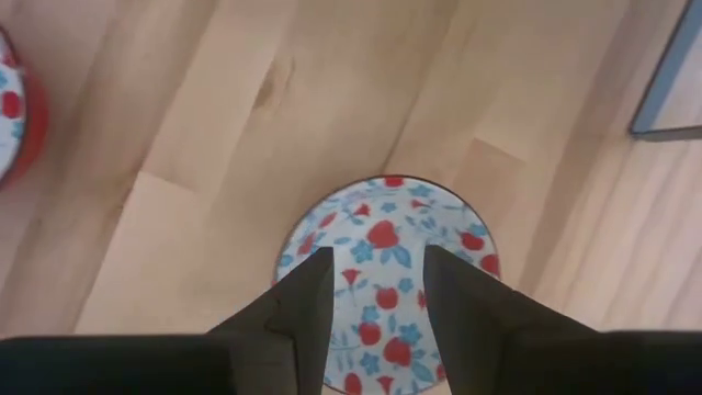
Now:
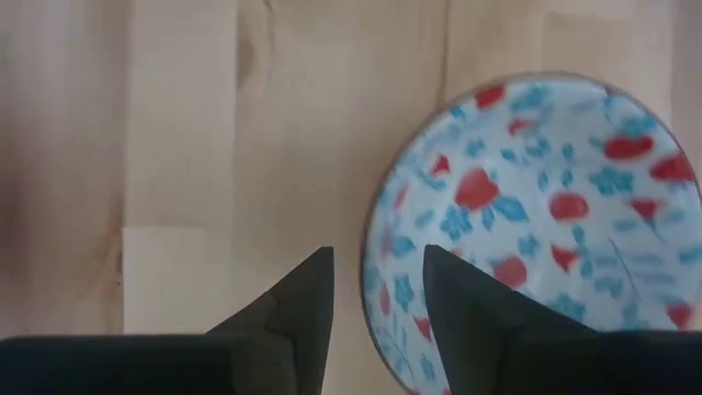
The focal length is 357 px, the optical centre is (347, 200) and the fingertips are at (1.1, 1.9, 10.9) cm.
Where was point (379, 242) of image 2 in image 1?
[298, 242]
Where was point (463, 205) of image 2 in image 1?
[371, 242]
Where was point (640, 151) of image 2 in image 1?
[478, 248]
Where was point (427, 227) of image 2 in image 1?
[341, 247]
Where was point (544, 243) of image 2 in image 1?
[416, 287]
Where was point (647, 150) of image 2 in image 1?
[481, 249]
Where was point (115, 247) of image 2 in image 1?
[129, 182]
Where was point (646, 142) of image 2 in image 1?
[481, 243]
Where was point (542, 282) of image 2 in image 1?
[405, 312]
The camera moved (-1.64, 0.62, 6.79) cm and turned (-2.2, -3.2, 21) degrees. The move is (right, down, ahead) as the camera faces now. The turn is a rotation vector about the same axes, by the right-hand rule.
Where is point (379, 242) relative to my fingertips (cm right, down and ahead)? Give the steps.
In image 1: (298, 242)
Lens distortion: small
Without the rotation = (298, 242) rotated by (2.2, 3.2, -21) degrees = (334, 239)
Disparity in x = 334 − 379 = -45 px
Pixels from centre = 334 − 347 = -13 px
Depth = (focal length × move right − pixels from centre × move ahead) / disparity = (357 × (-1.64) − (-13) × 6.79) / (-45) = (-585.48 − (-88.27)) / (-45) = -497.21 / (-45) = 11.0 cm
Right of the camera = (x − centre x) × depth / focal length = (379 − 347) × 11.0 / 357 = 1.0 cm
Down from the camera = (y − centre y) × depth / focal length = (242 − 200) × 11.0 / 357 = 1.3 cm
Offset = (right, down, depth) − fingertips = (1.0, 1.3, 11.0) − (1.1, 1.9, 10.9) = (-0.1, -0.6, 0.1) cm
Is that point where the fingertips would close? yes
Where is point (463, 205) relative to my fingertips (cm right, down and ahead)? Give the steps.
In image 1: (371, 242)
Lens distortion: small
Without the rotation = (371, 242) rotated by (2.2, 3.2, -21) degrees = (402, 214)
Disparity in x = 402 − 463 = -61 px
Pixels from centre = 402 − 347 = 55 px
Depth = (focal length × move right − pixels from centre × move ahead) / disparity = (357 × (-1.64) − 55 × 6.79) / (-61) = (-585.48 − 373.45) / (-61) = -958.93 / (-61) = 15.7 cm
Right of the camera = (x − centre x) × depth / focal length = (463 − 347) × 15.7 / 357 = 5.1 cm
Down from the camera = (y − centre y) × depth / focal length = (205 − 200) × 15.7 / 357 = 0.2 cm
Offset = (right, down, depth) − fingertips = (5.1, 0.2, 15.7) − (1.1, 1.9, 10.9) = (4.0, -1.7, 4.8) cm
Is that point where the fingertips would close? no
